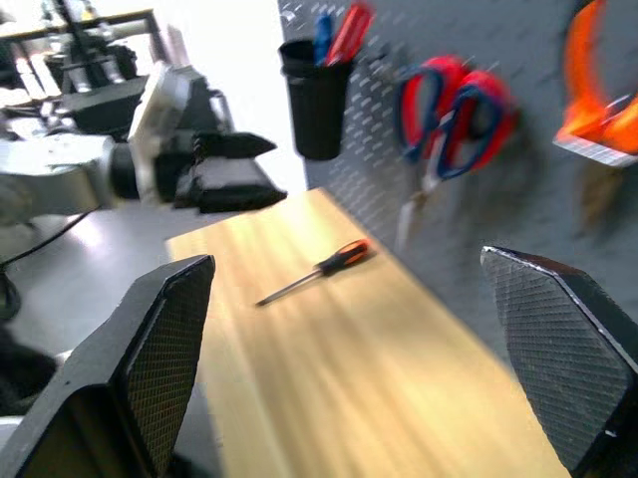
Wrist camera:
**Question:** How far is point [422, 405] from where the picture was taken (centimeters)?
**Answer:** It's 36.7cm away.

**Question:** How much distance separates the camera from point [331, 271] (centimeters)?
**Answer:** 53.7cm.

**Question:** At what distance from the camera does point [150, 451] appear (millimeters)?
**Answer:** I'd say 65mm.

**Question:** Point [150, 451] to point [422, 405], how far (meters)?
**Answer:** Around 0.350m, point to point.

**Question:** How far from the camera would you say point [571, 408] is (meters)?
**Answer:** 0.070m or so.

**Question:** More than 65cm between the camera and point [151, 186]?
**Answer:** No.

